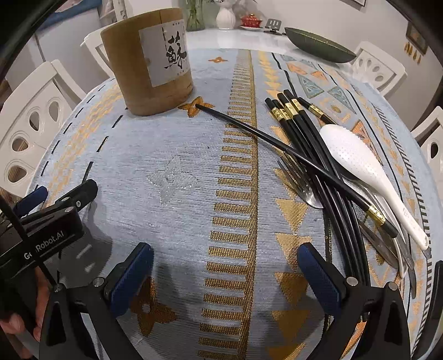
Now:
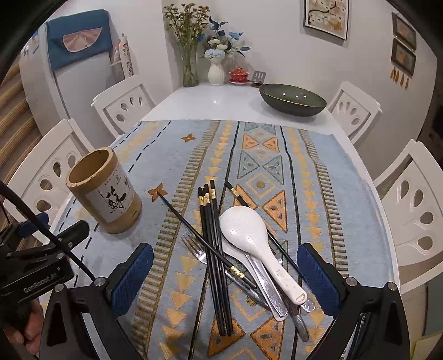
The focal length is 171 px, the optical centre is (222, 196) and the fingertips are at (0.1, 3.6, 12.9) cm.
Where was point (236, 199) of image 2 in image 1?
[320, 119]
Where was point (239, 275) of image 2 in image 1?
[381, 218]
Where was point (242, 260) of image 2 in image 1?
[364, 195]
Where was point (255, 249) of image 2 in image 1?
[379, 181]
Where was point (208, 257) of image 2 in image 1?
[327, 196]
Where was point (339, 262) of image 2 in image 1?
[421, 206]
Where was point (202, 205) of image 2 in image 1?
[284, 118]
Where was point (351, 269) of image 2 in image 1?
[427, 215]
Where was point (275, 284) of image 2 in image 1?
[401, 226]
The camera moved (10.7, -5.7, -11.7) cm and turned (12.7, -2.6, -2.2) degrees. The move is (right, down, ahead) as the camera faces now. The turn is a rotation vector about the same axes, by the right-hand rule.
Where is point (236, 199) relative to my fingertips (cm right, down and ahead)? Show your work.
In image 1: (320, 119)
Lens distortion: too large to triangulate
Estimated depth ≈ 29.8 cm
Right of the camera = (x - centre x) · depth / focal length = (236 - 222) · 29.8 / 171 = 2.4 cm
Down from the camera = (y - centre y) · depth / focal length = (199 - 196) · 29.8 / 171 = 0.5 cm
From the fingertips = (right, down, depth) - fingertips = (2.4, 0.5, 29.8) - (0.1, 3.6, 12.9) = (2.3, -3.1, 16.9) cm
Between the fingers? no
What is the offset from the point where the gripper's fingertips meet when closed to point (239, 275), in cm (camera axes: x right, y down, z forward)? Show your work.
In image 1: (381, 218)
Lens distortion: too large to triangulate
Estimated depth ≈ 19.5 cm
Right of the camera ≈ 2.1 cm
Down from the camera ≈ 9.8 cm
From the fingertips = (right, down, depth) - fingertips = (2.1, 9.8, 19.5) - (0.1, 3.6, 12.9) = (2.0, 6.2, 6.6) cm
Between the fingers? no
